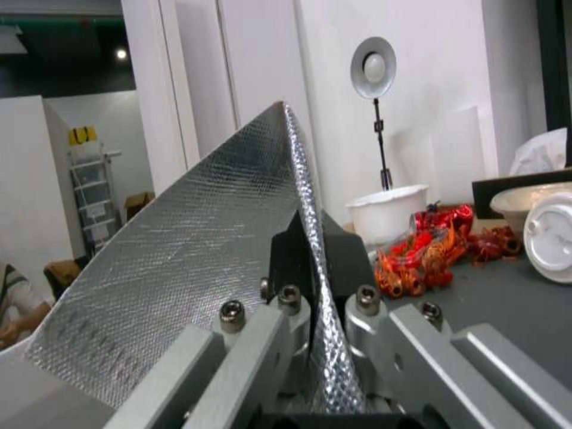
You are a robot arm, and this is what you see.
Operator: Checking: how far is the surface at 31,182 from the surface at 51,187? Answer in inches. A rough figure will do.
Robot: Roughly 6 in
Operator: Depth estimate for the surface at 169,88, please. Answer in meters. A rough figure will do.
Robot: Roughly 1.13 m
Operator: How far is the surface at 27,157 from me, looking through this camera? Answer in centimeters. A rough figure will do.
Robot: Roughly 287 cm
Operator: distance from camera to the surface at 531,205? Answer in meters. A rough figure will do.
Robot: Roughly 0.56 m
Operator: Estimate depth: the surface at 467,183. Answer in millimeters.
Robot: Roughly 860 mm
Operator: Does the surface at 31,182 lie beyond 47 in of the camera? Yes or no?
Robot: Yes
